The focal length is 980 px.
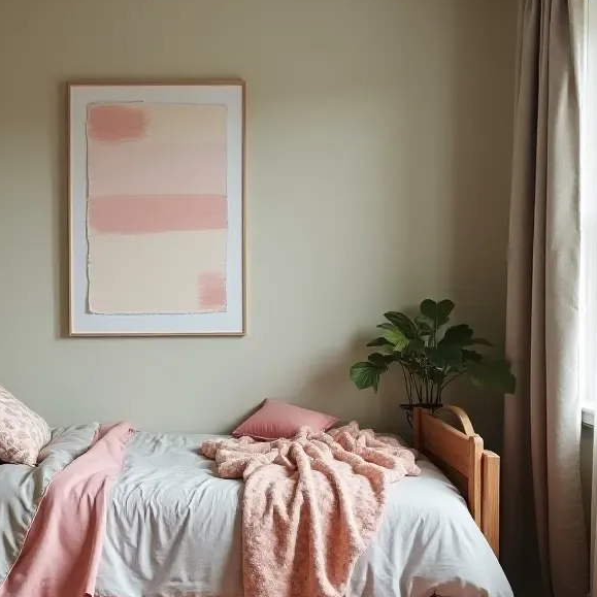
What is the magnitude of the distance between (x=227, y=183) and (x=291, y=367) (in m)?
0.84

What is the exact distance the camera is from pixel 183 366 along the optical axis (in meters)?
4.23

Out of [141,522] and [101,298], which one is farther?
[101,298]

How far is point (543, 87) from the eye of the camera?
12.5ft

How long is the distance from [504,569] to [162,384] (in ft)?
5.30

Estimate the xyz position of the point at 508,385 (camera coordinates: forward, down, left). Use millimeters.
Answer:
(3725, 327, -783)

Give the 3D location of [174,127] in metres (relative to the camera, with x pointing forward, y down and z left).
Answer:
(4.23, -0.72, 0.53)

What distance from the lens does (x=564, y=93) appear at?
12.1ft

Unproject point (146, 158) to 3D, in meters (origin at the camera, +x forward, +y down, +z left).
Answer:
(4.21, -0.59, 0.65)

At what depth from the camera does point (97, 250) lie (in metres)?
4.18

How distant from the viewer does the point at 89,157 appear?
4185 millimetres

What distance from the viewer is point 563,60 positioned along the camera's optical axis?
12.2 feet

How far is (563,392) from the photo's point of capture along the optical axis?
11.7 feet

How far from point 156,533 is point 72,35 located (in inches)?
88.6

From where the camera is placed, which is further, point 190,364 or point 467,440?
point 190,364

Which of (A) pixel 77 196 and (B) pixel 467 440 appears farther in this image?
(A) pixel 77 196

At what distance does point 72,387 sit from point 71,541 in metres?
1.22

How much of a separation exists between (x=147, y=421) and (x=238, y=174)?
1.13m

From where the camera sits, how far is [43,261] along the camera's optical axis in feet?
13.7

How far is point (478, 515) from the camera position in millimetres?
3301

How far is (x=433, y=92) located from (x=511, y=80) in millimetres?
339
